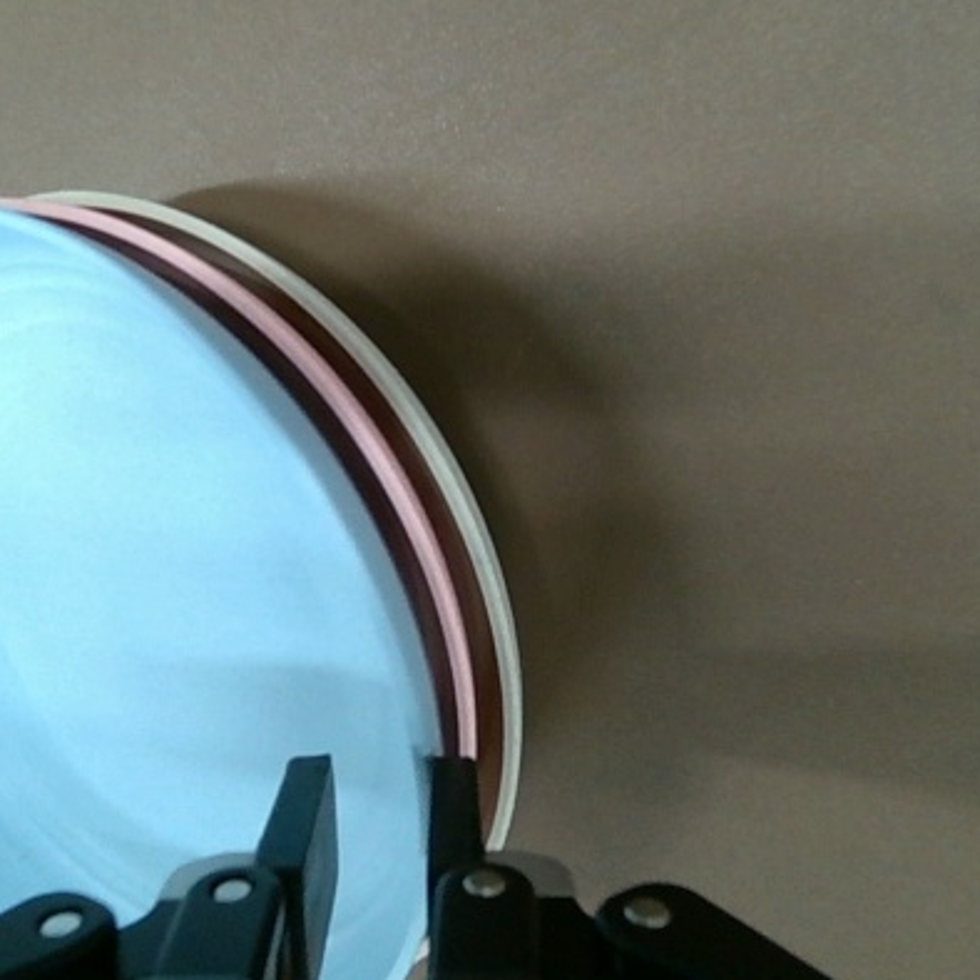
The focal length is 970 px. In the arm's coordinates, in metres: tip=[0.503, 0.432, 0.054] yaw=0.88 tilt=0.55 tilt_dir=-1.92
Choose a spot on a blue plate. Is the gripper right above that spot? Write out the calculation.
Blue plate: pixel (100, 593)
Spot straight below the gripper: (510, 675)
Error right in the image ~ -0.094 m
Error up in the image ~ 0.010 m
Image right, in the arm's axes = (cos(yaw), sin(yaw)) = (cos(0.88), sin(0.88)) = (0.637, 0.771)
Image up, in the arm's axes = (-sin(yaw), cos(yaw)) = (-0.771, 0.637)
Move = error right * image right + error up * image up = -0.094 * (0.637, 0.771) + 0.010 * (-0.771, 0.637) = (-0.068, -0.066) m
Target = tip + move = (0.503, 0.432) + (-0.068, -0.066) = (0.435, 0.366) m
Distance to move = sqrt((-0.068)**2 + (-0.066)**2) = 0.095 m
Lined up (within 0.02 m)? 0.095 >= 0.02, so no
